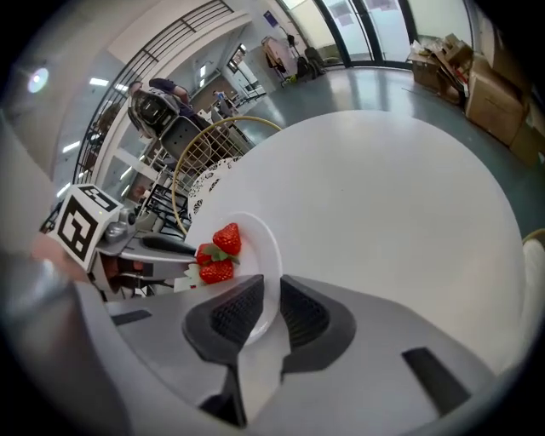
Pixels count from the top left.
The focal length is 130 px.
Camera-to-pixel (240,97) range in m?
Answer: Its depth is about 3.69m.
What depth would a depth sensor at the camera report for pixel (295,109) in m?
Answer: It's roughly 1.91m from the lens.
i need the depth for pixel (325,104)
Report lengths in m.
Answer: I'd say 1.59m.
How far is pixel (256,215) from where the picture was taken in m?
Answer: It's roughly 0.17m from the lens.
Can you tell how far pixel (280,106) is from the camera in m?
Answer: 2.28m, roughly.
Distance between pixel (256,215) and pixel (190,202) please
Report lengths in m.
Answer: Roughly 0.48m in a straight line.
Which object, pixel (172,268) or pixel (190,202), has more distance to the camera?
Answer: Pixel (190,202), I'd say.
